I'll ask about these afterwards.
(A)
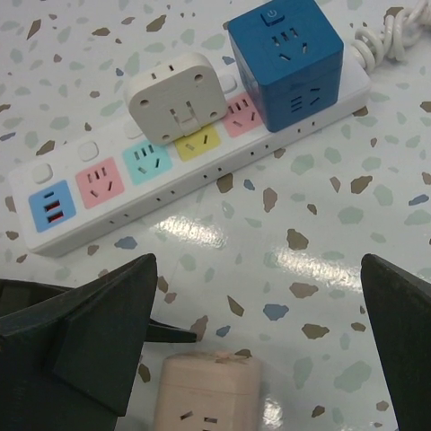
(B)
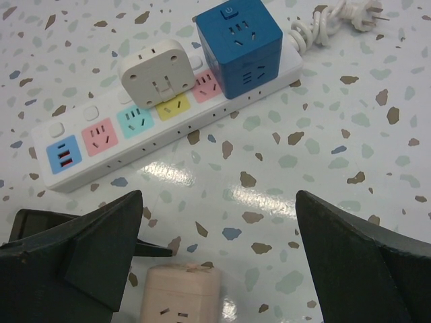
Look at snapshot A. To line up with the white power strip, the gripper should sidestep left.
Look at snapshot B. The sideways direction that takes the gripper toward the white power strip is left.
